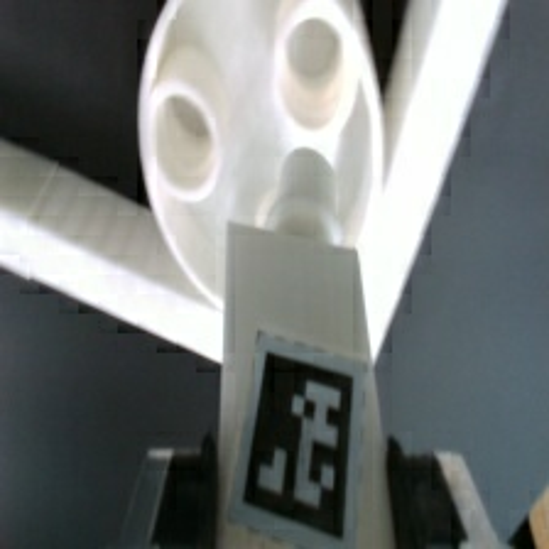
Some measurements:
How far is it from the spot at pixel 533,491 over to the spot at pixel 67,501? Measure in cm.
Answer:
36.1cm
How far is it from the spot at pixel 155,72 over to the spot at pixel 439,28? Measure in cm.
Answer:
11.3cm
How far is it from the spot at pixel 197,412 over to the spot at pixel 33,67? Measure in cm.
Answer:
15.3cm
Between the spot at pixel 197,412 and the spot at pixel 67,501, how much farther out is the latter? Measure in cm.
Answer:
4.9cm
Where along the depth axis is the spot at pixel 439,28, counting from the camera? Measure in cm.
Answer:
14.3cm
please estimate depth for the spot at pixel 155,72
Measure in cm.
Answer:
16.3cm
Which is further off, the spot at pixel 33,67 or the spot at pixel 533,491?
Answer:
the spot at pixel 533,491
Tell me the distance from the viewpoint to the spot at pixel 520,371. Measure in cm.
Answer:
24.0cm
